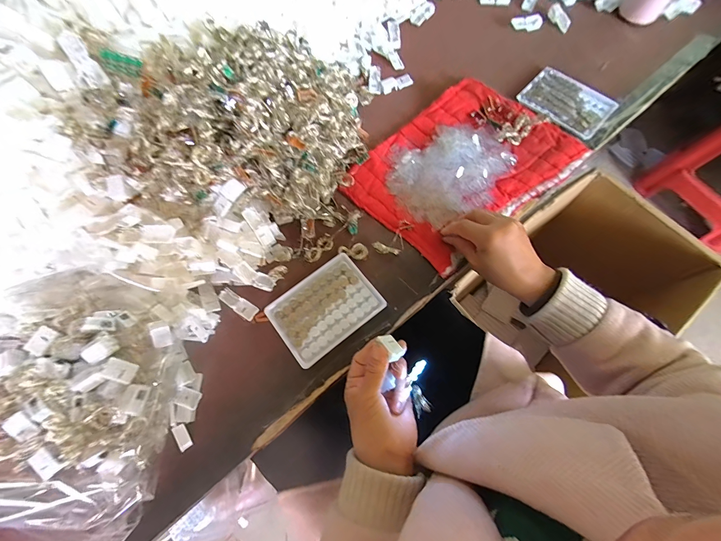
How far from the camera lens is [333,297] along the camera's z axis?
0.415m

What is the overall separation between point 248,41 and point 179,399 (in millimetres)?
426

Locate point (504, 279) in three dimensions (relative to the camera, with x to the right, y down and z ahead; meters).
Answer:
(0.170, 0.011, 0.380)

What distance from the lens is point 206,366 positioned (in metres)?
0.402

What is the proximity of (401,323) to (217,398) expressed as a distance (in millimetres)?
244

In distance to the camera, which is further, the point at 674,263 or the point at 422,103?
the point at 674,263

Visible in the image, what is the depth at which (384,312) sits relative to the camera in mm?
410

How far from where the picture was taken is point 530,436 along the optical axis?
24.6cm

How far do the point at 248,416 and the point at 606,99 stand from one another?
0.698 metres

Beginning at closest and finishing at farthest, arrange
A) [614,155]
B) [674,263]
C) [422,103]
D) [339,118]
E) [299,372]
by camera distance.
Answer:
[299,372] → [339,118] → [422,103] → [674,263] → [614,155]

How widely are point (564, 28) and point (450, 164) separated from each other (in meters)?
0.397

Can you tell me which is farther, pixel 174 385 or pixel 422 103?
pixel 422 103

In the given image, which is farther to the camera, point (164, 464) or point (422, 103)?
point (422, 103)

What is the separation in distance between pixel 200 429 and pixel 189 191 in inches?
10.99

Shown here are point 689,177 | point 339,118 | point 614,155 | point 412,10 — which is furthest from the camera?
point 614,155

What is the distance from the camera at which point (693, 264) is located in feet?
2.233

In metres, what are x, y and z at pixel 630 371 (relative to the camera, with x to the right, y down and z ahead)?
(0.284, 0.106, 0.337)

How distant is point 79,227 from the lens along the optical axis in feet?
1.186

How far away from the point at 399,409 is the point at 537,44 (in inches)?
27.01

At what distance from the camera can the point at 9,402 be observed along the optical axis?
31.6 cm

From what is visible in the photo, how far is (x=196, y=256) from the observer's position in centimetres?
38.8

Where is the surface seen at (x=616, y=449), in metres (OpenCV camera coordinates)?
(0.166, 0.116, 0.207)

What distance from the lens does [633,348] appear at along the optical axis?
33.8 centimetres
